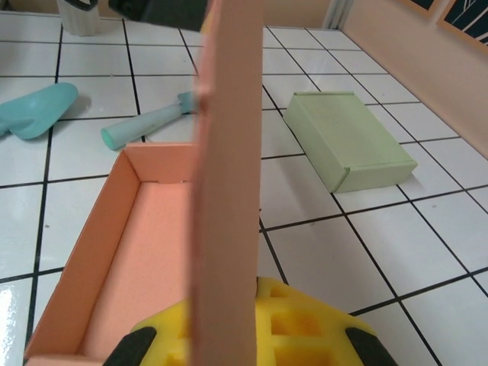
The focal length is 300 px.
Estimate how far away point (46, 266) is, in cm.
24.3
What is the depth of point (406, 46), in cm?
61.3
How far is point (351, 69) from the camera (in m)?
0.598
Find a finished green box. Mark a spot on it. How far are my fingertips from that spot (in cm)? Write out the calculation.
Where the fingertips would meet: pixel (250, 297), depth ≈ 9.3 cm
Finished green box: pixel (353, 152), depth ≈ 35.0 cm
Forward = object depth - fingertip depth = 35.0 - 9.3 = 25.7 cm
Right of the fingertips ≈ 12.6 cm
Down from the fingertips ≈ -7.3 cm
Distance = √(forward² + right² + down²) = √(25.7² + 12.6² + (-7.3)²) = 29.5 cm
